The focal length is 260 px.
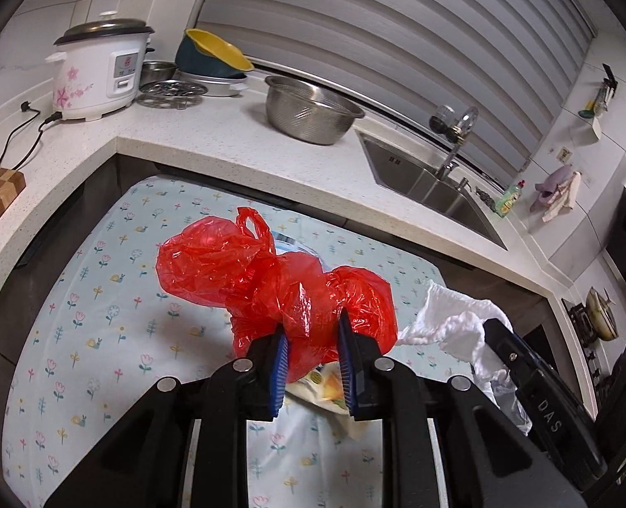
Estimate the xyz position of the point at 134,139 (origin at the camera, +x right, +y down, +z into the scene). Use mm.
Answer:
(-334, -212, 355)

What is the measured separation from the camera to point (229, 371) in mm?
73

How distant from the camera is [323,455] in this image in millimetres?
217

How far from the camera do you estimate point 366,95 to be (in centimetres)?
84.2

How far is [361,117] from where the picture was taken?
565mm

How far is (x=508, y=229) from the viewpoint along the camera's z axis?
35.85 inches

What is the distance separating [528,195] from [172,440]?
4.914ft

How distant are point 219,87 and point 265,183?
0.44 meters

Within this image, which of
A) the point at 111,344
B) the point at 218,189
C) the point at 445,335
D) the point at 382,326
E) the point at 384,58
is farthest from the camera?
the point at 384,58

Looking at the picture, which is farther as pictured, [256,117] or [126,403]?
[256,117]

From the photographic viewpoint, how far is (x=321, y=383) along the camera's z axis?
24.9 cm

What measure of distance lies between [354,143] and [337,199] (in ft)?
1.17

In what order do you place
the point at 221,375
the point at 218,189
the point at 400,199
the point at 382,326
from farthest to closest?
the point at 400,199 > the point at 218,189 > the point at 382,326 > the point at 221,375

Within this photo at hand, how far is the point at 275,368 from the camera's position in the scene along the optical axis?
3.13 inches

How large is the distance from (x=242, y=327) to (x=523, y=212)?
1421 millimetres

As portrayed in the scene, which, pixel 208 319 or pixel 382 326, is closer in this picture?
pixel 382 326

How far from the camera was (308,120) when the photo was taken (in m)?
0.53

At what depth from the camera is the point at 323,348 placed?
116 millimetres

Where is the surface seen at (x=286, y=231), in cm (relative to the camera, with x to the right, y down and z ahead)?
(-4.6, -4.0, 44.6)

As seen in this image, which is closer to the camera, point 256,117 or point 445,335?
point 445,335

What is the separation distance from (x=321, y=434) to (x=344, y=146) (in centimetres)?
67.0

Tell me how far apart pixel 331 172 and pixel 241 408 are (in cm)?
50.5

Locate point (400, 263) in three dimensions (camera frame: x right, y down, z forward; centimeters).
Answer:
(18.1, 2.0, 50.7)
